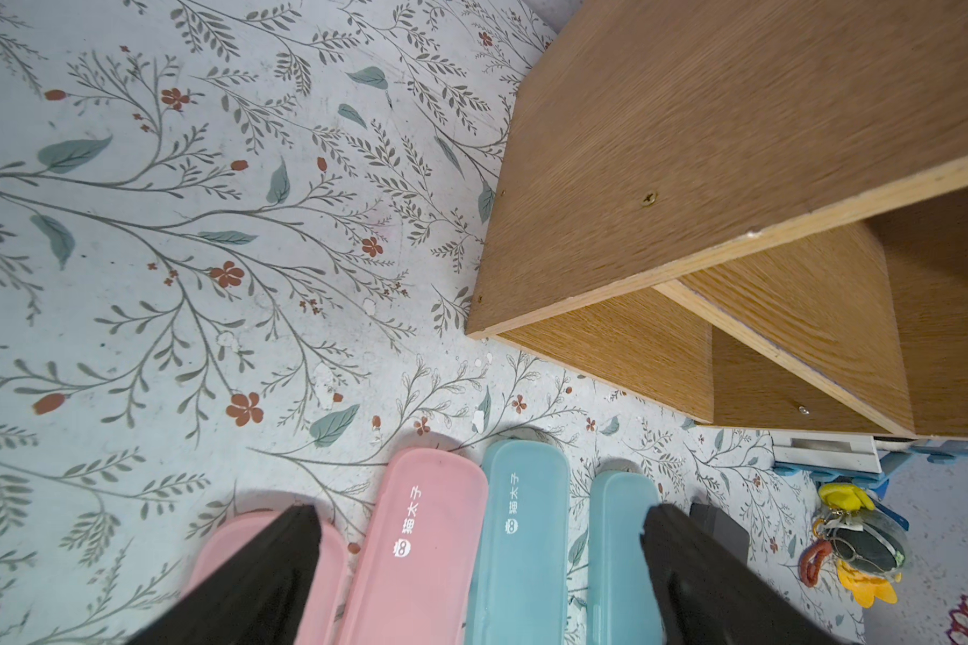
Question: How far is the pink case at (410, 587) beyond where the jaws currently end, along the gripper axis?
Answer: The axial distance from the jaws to the pink case at (410, 587) is 6.3 cm.

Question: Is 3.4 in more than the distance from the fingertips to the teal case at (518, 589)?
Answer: No

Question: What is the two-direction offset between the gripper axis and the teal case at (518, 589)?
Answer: The sideways and vertical offset from the gripper's axis to the teal case at (518, 589) is 1.8 cm right and 18.3 cm down.

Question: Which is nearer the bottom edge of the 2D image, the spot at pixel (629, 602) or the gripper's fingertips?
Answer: The spot at pixel (629, 602) is closer to the bottom edge than the gripper's fingertips.

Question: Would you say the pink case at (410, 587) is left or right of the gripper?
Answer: The side of the gripper that the pink case at (410, 587) is on is the left.

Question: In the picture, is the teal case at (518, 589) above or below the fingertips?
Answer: The teal case at (518, 589) appears below the fingertips in the picture.

